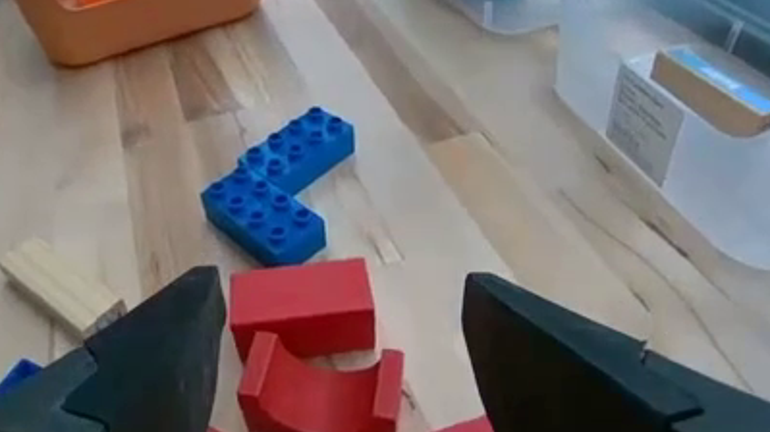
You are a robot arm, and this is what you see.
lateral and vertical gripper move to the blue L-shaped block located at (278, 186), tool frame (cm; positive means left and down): [2.0, 6.3]
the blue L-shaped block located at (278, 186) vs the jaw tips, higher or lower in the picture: higher
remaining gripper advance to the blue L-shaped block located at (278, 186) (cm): 22.9
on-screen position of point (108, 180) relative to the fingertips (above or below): above
